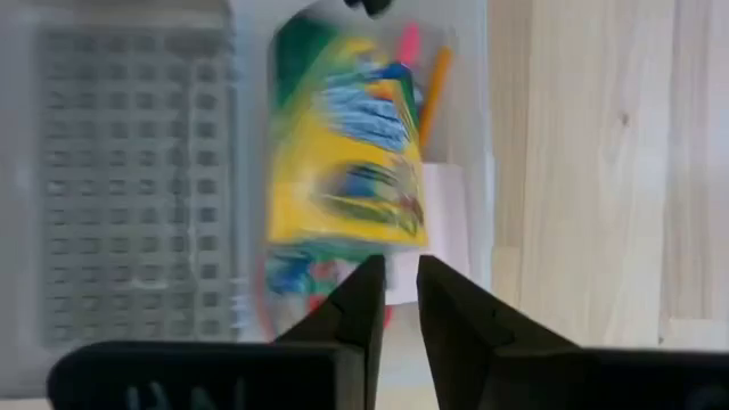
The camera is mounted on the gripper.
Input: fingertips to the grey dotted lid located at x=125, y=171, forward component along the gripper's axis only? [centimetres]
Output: 11.2 centimetres.
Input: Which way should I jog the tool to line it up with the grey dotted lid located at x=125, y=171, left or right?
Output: Left.
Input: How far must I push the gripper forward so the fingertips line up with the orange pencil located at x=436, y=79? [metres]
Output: 0.144 metres.
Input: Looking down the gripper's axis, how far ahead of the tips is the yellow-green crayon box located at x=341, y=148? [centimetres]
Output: 7.8 centimetres.
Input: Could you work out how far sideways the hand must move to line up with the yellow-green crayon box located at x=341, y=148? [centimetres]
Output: 2.3 centimetres to the left.
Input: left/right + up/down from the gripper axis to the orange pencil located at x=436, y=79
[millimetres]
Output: 32 millimetres to the right / 53 millimetres up.
